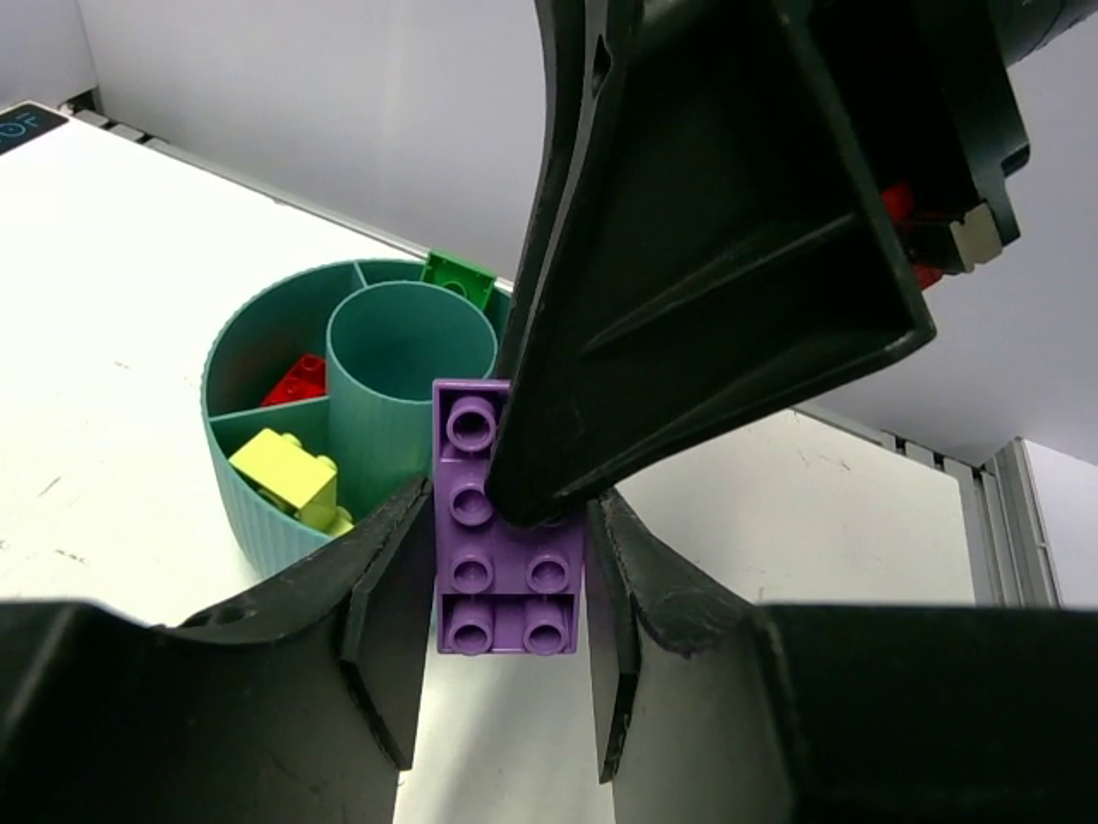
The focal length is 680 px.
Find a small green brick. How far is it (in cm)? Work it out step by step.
Pixel: (443, 270)
Edge pixels: (427, 262), (489, 293)
Size in the image = sqrt((489 - 427)^2 + (293 - 262)^2) = 69 px
Actual size: about 3.0 cm
Depth = focal length * actual size / size in the image = 680 * 3.0 / 69 = 29.6 cm
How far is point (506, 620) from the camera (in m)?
0.151
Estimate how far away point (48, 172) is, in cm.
42.9
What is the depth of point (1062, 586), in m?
0.404
